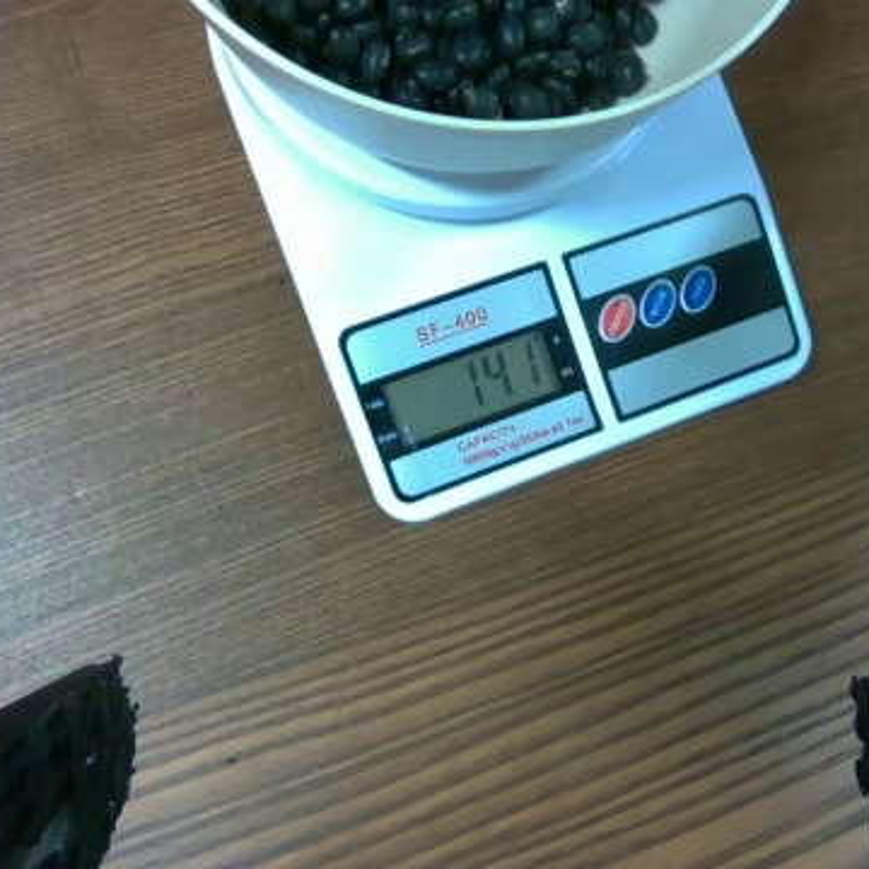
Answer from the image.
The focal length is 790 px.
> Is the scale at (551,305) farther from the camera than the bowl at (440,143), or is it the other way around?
scale
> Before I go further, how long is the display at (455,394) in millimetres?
50
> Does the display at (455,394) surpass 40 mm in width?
No.
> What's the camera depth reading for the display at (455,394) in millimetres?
239
